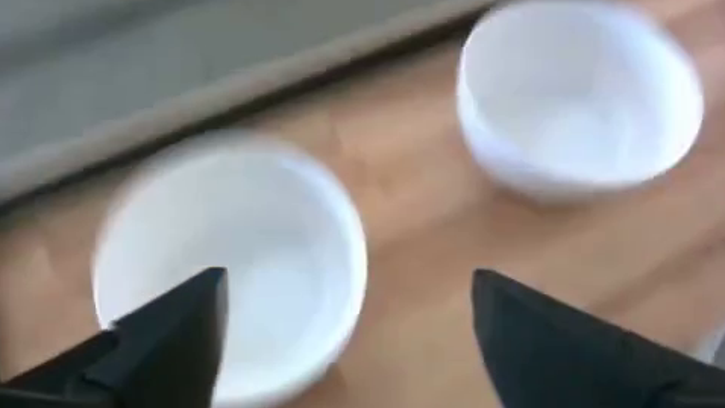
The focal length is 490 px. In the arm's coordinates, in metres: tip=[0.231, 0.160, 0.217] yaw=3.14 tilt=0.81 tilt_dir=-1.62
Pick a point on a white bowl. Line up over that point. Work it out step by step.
White bowl: at (235, 205)
Spot straight below the gripper: (308, 389)
Gap right in the picture ~ -0.049 m
Gap up in the picture ~ 0.115 m
Picture right, in the arm's axes = (cos(yaw), sin(yaw)) = (cos(3.14), sin(3.14)) = (-1.000, 0.002)
Picture up, in the arm's axes = (-sin(yaw), cos(yaw)) = (-0.002, -1.000)
Move = gap right * picture right + gap up * picture up = -0.049 * (-1.000, 0.002) + 0.115 * (-0.002, -1.000) = (0.049, -0.115) m
Goal = tip + move = (0.231, 0.160) + (0.049, -0.115) = (0.280, 0.045) m
Distance to move = sqrt(0.049**2 + (-0.115)**2) = 0.125 m
Lined up already (within 0.02 m)? 0.125 >= 0.02, so no
